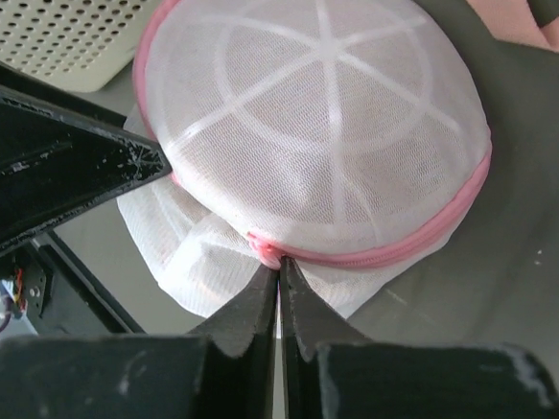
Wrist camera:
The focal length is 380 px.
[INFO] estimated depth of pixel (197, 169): 5.5 inches
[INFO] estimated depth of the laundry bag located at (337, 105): 5.9 inches
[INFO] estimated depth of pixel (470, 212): 7.5 inches
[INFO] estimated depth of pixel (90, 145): 5.4 inches
